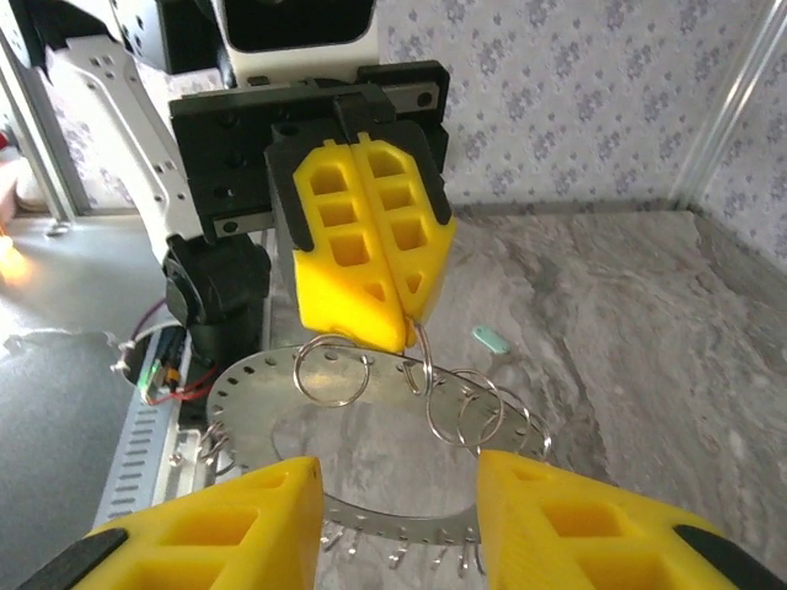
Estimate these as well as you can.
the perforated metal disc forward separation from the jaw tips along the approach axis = 2 inches.
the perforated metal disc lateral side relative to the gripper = Left.
